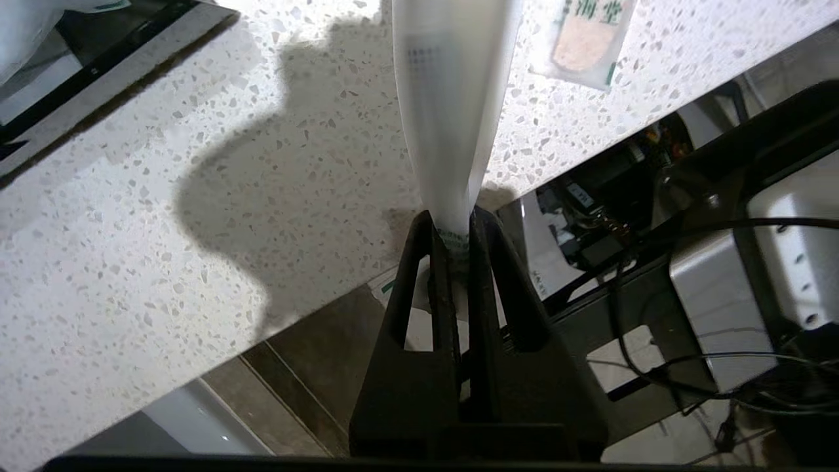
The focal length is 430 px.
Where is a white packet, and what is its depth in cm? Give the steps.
Location: (584, 25)
Edge pixels: (537, 25), (621, 45)
Size in pixels = √((621 - 537)² + (45 - 25)²) = 86 px
True size ≈ 3.9 cm
Distance = focal length × true size / size in pixels = 430 × 3.9 / 86 = 19.5 cm
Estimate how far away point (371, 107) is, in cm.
19.6
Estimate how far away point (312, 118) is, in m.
0.196
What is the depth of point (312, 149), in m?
0.201
